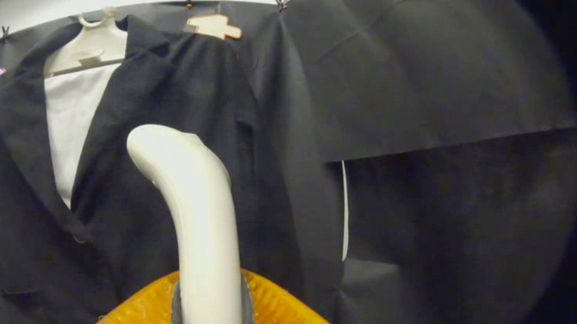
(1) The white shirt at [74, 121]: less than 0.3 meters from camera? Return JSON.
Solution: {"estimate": true}
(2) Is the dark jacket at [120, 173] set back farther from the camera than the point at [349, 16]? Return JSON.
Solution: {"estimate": false}
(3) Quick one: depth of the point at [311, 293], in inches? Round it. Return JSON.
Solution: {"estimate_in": 30}
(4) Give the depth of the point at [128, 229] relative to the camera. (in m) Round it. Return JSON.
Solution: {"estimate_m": 0.19}
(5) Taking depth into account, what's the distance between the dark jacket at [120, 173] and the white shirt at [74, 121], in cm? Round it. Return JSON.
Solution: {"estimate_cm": 9}
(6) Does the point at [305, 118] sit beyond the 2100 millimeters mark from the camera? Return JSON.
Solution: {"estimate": false}
